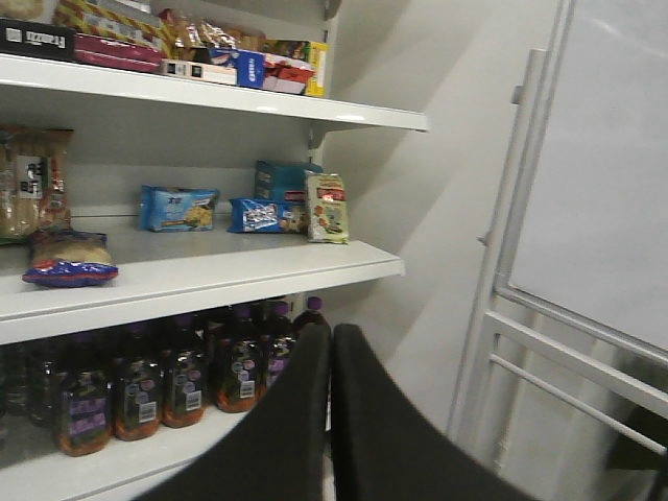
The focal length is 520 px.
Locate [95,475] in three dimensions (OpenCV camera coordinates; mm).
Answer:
(-360, 368, 797)

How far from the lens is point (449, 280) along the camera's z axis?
121.8cm

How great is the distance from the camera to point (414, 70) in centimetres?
123.9

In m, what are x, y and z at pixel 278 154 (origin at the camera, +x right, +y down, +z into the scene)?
(-0.129, -0.188, 1.235)

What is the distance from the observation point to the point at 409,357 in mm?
1331

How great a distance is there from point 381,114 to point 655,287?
0.51 meters

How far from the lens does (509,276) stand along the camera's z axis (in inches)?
28.41

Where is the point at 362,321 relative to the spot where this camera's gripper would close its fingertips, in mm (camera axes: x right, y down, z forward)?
(85, 218, 1334)

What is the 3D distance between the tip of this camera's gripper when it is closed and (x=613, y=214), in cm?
59.7

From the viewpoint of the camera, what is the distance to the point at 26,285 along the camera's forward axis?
2.314 feet

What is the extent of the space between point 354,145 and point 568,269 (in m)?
0.84

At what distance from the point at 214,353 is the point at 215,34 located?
0.60 m

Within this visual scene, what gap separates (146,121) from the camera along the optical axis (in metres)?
1.02

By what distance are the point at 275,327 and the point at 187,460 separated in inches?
10.91

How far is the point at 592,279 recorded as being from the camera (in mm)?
636

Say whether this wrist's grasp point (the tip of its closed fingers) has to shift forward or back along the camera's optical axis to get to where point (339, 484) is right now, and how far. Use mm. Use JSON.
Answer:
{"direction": "back", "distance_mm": 31}

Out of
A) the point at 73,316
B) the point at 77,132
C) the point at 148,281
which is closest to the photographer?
the point at 73,316

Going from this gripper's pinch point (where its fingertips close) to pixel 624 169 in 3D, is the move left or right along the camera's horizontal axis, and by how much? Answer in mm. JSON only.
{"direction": "right", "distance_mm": 337}

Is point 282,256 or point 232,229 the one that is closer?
point 282,256

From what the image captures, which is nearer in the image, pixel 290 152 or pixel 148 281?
pixel 148 281

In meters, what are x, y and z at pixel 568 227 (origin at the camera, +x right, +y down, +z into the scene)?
(0.297, -0.009, 0.656)

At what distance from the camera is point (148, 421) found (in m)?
0.89

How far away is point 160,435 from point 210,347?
16.7 centimetres

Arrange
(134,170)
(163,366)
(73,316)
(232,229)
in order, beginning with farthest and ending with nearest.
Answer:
(232,229) → (134,170) → (163,366) → (73,316)

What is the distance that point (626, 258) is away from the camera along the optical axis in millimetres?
606

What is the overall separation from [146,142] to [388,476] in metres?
1.06
